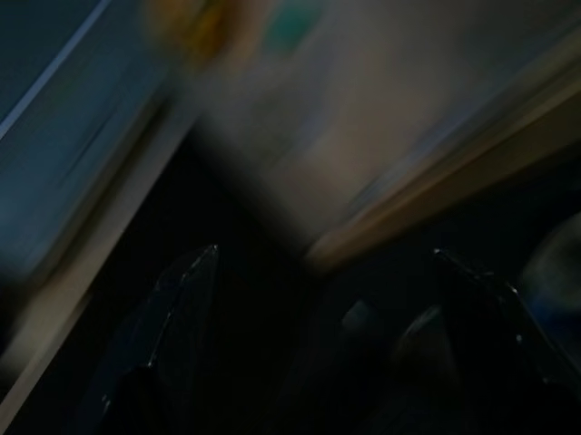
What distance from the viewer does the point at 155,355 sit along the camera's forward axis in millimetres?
68

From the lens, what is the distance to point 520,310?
0.251 feet

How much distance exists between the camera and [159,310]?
76 mm

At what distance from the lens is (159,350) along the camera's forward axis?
0.069 metres
